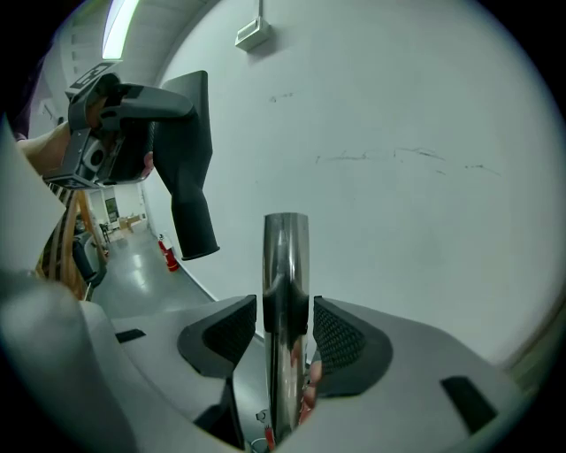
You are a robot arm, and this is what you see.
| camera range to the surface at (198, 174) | 117 millimetres |
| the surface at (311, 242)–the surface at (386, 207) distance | 166 millimetres |
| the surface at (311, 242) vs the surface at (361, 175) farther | the surface at (311, 242) |
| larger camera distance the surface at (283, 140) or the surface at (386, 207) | the surface at (283, 140) |
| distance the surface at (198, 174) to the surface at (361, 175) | 240 millimetres |
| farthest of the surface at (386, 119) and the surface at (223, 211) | the surface at (223, 211) |
